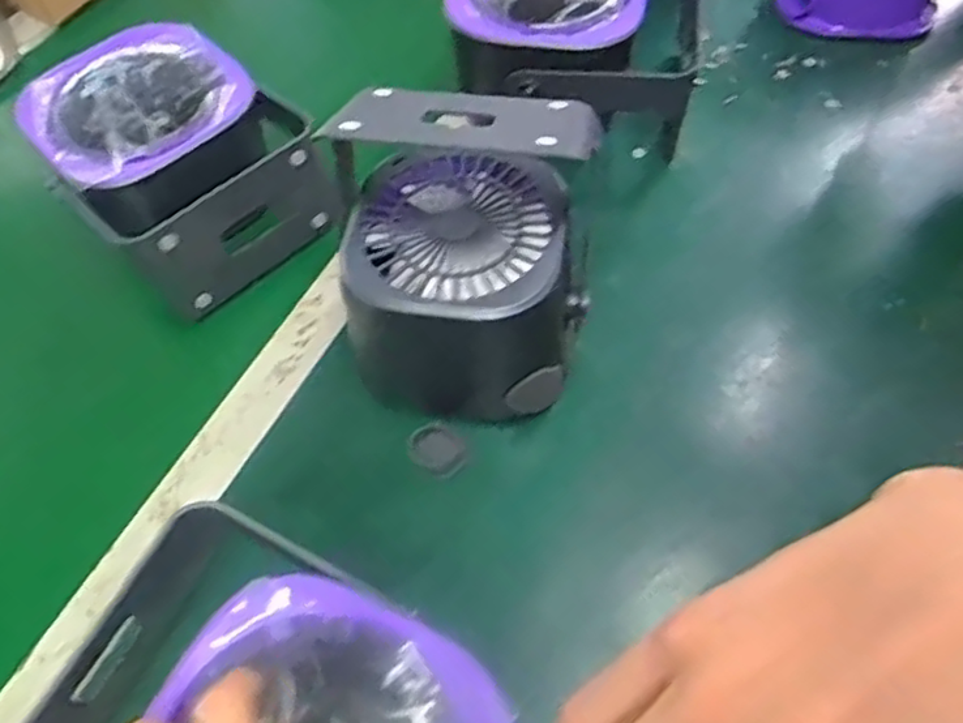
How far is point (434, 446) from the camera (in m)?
0.47
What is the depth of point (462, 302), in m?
0.43
